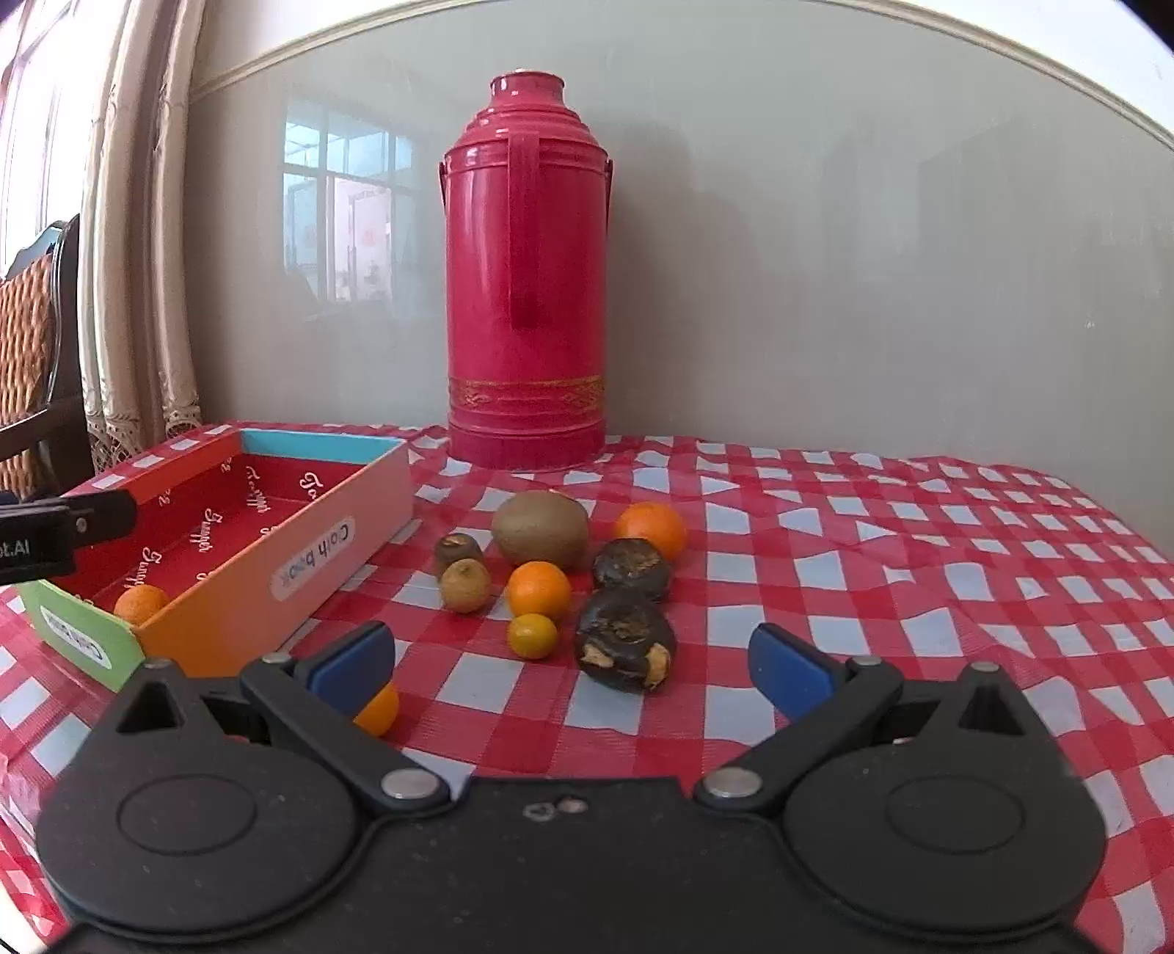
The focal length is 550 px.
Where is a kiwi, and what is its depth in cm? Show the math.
Location: (536, 525)
Opposite edges: (491, 523), (588, 533)
Apparent size = sqrt((588 - 491)^2 + (533 - 523)^2) = 98 px
True size ≈ 5.5 cm
Depth = focal length * true size / apparent size = 550 * 5.5 / 98 = 30.9 cm
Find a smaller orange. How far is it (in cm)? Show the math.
Location: (540, 588)
Opposite edges: (506, 586), (571, 592)
Apparent size = sqrt((571 - 506)^2 + (592 - 586)^2) = 65 px
True size ≈ 3.1 cm
Depth = focal length * true size / apparent size = 550 * 3.1 / 65 = 26.2 cm
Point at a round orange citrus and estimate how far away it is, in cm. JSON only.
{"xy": [140, 601], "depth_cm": 19.6}
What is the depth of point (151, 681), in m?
0.07
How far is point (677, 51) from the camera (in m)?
0.43
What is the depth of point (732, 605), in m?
0.28
